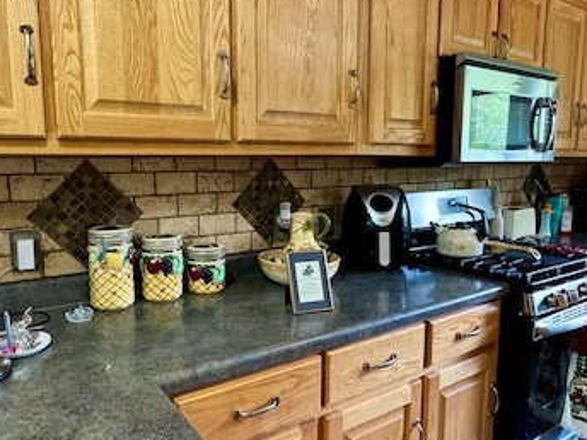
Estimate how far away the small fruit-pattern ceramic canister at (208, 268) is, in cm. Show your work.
Endpoints: (205, 243), (205, 294)
Actual size ~ 17.3 cm
Apparent size = 294 - 243 = 51 px
Focal length ~ 450 px
Depth = focal length * actual size / apparent size = 450 * 17.3 / 51 = 152.6 cm
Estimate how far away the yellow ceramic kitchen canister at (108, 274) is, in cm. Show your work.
Endpoints: (110, 226), (111, 311)
Actual size ~ 25.5 cm
Apparent size = sqrt((111 - 110)**2 + (311 - 226)**2) = 85 px
Depth = focal length * actual size / apparent size = 450 * 25.5 / 85 = 135.0 cm
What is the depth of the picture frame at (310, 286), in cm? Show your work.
Endpoints: (309, 250), (309, 313)
Actual size ~ 18.8 cm
Apparent size = 313 - 250 = 63 px
Depth = focal length * actual size / apparent size = 450 * 18.8 / 63 = 134.3 cm
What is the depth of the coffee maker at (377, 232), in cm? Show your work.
Endpoints: (373, 185), (373, 269)
Actual size ~ 33.4 cm
Apparent size = 269 - 185 = 84 px
Depth = focal length * actual size / apparent size = 450 * 33.4 / 84 = 178.9 cm
